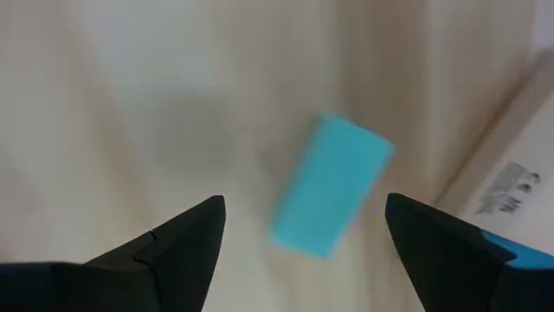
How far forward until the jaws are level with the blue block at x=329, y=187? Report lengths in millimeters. 16 mm
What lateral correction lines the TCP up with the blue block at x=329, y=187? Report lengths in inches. right: 0.5 in
